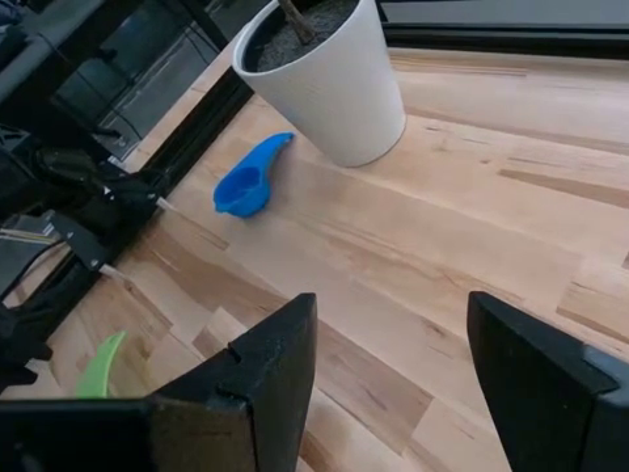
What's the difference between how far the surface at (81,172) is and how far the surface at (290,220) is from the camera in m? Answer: 0.078 m
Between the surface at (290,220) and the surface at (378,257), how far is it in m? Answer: 0.118 m
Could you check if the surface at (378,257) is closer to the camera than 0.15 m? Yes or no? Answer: no
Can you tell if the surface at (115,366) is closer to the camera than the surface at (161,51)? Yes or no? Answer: yes
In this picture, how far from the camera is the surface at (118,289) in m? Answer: 0.537 m
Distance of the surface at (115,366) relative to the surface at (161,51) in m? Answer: 3.792 m
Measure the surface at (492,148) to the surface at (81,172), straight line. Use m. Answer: 0.455 m
